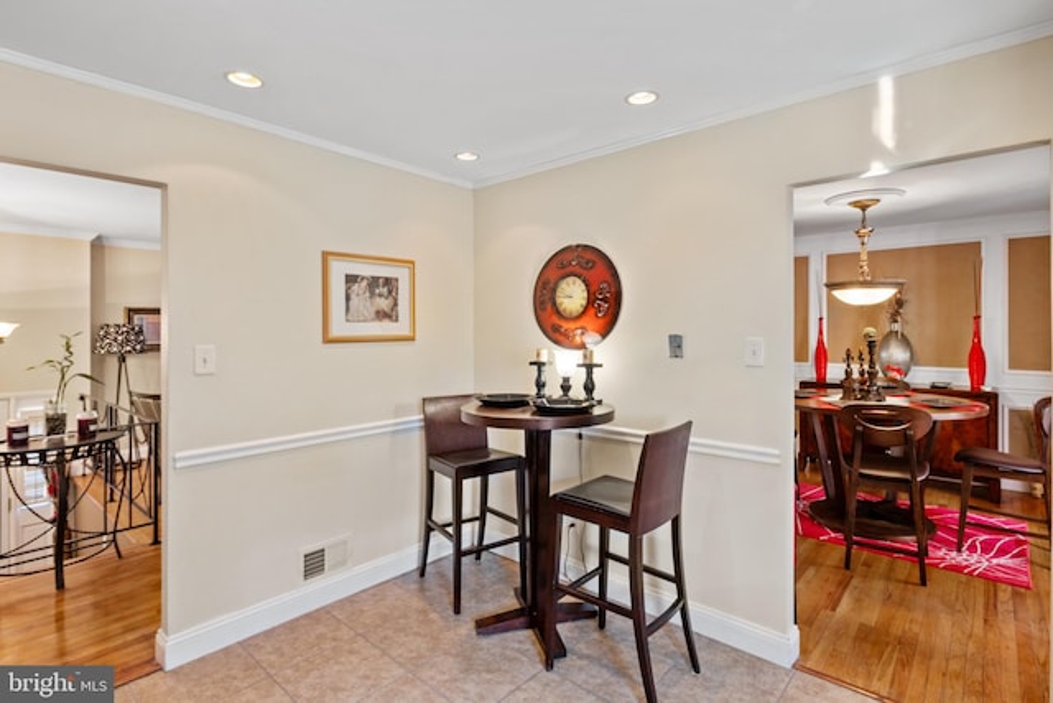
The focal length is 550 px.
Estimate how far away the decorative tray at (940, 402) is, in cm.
364.3
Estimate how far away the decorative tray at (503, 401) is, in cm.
257.0
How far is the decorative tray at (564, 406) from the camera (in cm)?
240.6
